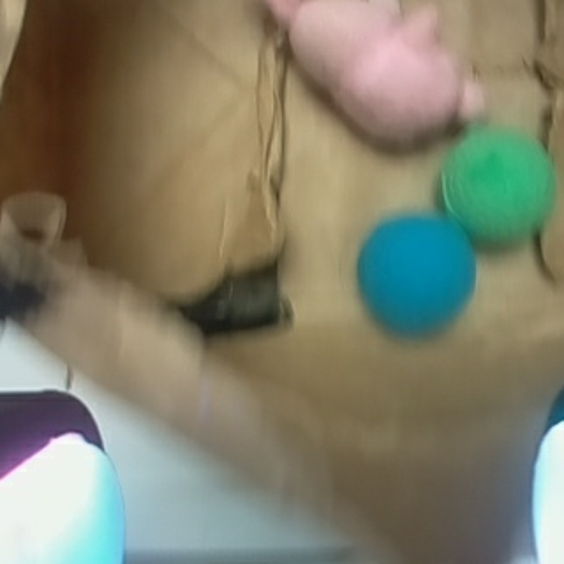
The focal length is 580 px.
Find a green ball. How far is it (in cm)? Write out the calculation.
Pixel: (499, 175)
Opposite edges: (497, 127), (497, 245)
Apparent size = 245 - 127 = 118 px
Actual size ≈ 4.1 cm
Distance from the camera = focal length · actual size / apparent size = 580 · 4.1 / 118 = 20.2 cm
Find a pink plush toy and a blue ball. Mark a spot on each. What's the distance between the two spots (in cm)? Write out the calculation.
Pink plush toy: pixel (374, 59), depth ≈ 18.9 cm
Blue ball: pixel (416, 270), depth ≈ 19.1 cm
Offset in the image plane ≈ 7.0 cm
Depth offset = 19.1 - 18.9 = 0.2 cm
Total distance = √(offset in the image plane² + depth offset²) = √(7.0² + 0.2²) = 7.0 cm
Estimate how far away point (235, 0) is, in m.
0.221
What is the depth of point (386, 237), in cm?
19.8
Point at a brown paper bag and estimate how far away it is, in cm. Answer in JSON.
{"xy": [67, 43], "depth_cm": 22.1}
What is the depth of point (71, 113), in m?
0.221
